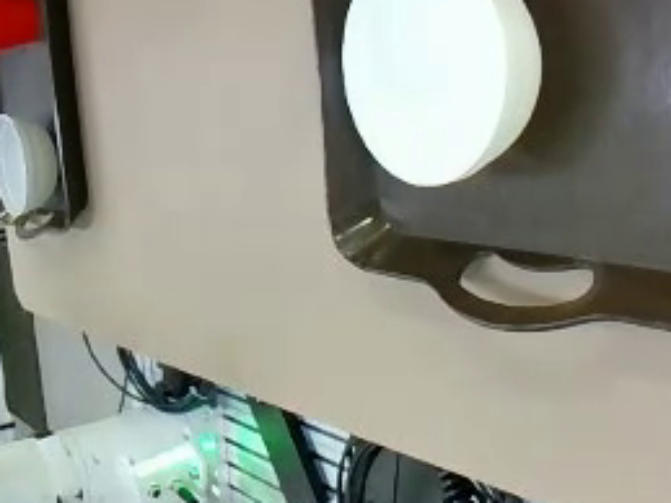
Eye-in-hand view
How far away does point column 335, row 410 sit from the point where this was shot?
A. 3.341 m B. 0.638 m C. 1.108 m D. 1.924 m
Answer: B
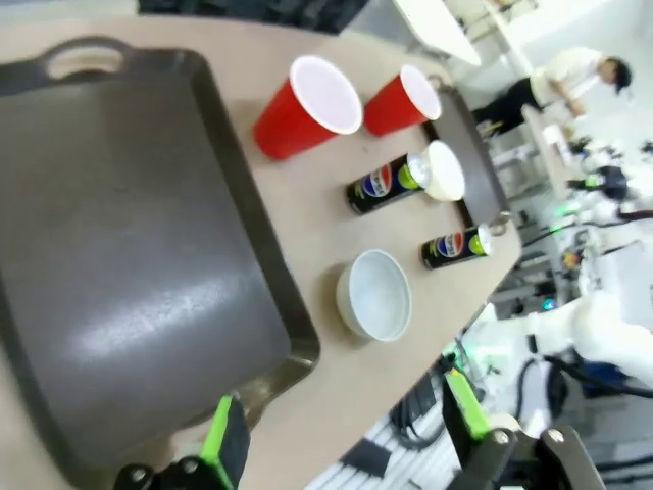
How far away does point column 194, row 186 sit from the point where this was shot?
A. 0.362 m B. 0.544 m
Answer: A
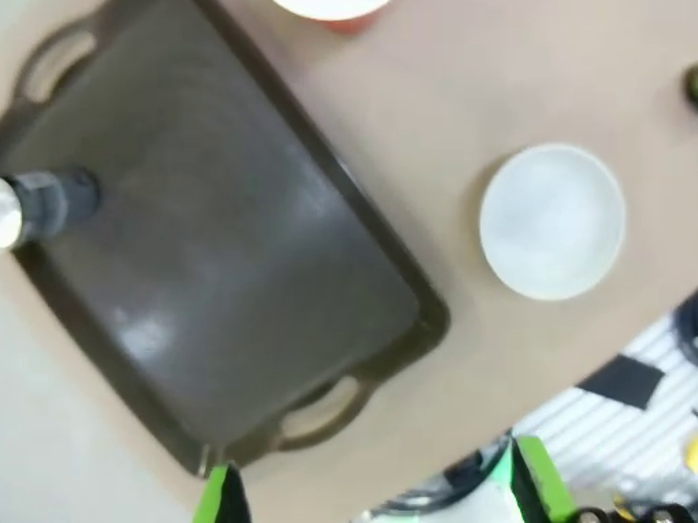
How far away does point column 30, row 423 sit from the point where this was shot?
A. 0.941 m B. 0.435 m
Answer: B
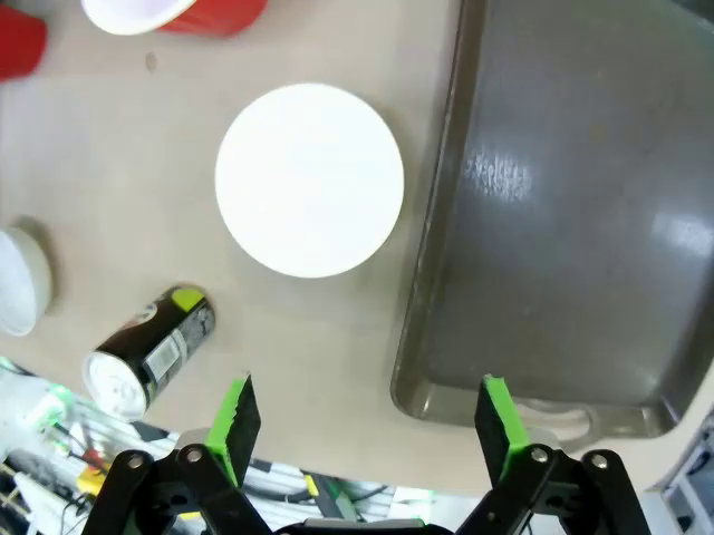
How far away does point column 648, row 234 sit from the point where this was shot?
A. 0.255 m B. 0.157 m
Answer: A
